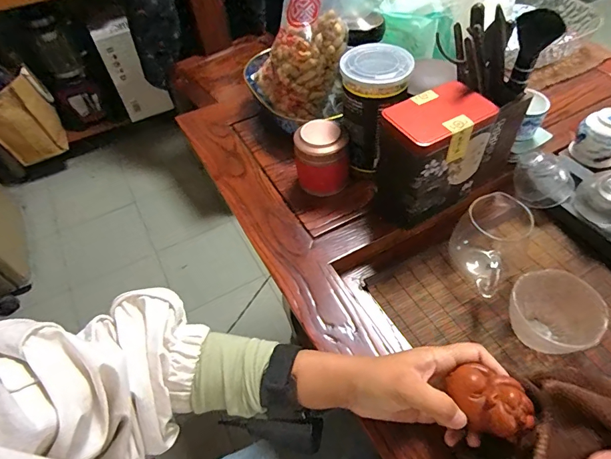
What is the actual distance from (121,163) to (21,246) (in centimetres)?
49.7

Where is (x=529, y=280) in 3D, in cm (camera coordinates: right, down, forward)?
(24.5, 5.7, 42.8)

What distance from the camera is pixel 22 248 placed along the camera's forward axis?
5.216 feet

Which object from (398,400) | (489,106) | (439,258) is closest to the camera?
(398,400)

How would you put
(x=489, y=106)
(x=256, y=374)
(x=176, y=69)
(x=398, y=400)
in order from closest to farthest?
(x=398, y=400) < (x=256, y=374) < (x=489, y=106) < (x=176, y=69)

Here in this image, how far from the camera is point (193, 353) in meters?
0.374

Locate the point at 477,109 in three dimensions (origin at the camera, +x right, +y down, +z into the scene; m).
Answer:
(0.193, -0.134, 0.449)

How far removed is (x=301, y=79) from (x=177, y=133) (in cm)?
135.5

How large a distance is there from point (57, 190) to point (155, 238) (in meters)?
0.509

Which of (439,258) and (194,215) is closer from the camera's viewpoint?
(439,258)

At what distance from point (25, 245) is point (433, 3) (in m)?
1.660

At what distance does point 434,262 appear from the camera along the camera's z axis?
51.8 centimetres

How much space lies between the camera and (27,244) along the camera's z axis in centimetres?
159.3

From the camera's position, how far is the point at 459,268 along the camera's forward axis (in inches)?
20.16

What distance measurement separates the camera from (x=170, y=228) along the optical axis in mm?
1573

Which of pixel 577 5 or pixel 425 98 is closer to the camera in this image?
pixel 425 98

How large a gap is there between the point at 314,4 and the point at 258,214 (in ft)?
0.980

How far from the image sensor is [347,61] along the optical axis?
1.623 ft

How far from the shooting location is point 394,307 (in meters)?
0.479

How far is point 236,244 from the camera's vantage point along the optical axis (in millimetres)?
1468

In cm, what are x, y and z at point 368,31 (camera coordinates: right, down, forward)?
(8.7, -27.1, 56.2)

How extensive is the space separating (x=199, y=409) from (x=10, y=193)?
1682 mm

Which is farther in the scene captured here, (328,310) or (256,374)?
(328,310)
